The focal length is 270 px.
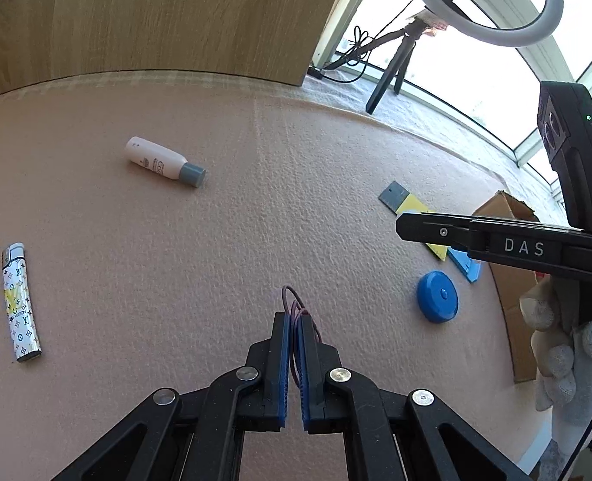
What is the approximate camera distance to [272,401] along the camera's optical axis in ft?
0.22

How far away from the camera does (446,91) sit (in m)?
0.55

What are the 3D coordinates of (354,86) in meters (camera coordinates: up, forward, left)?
(0.284, 0.425, -0.108)

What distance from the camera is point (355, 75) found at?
460 millimetres

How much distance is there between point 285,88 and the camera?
1.089 ft

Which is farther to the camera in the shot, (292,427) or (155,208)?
(155,208)

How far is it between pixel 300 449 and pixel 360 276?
13.8 cm

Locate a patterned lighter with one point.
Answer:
(21, 302)

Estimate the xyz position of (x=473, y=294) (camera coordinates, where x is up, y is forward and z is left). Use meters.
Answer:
(-0.060, 0.255, -0.204)

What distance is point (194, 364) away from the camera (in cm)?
13.7

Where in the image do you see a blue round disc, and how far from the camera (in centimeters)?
(438,296), 21.3 centimeters

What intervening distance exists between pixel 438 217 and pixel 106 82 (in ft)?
1.26

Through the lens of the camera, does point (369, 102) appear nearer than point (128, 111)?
No

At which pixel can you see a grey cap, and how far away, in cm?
(193, 175), 18.8 cm

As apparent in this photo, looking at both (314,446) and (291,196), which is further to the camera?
(291,196)

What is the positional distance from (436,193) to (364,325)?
0.769 feet

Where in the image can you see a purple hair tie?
(291, 297)

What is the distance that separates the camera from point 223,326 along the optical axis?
0.15 m

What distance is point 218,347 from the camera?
14.8 centimetres

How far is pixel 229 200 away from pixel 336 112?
8.67 inches

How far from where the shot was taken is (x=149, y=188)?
0.18 meters
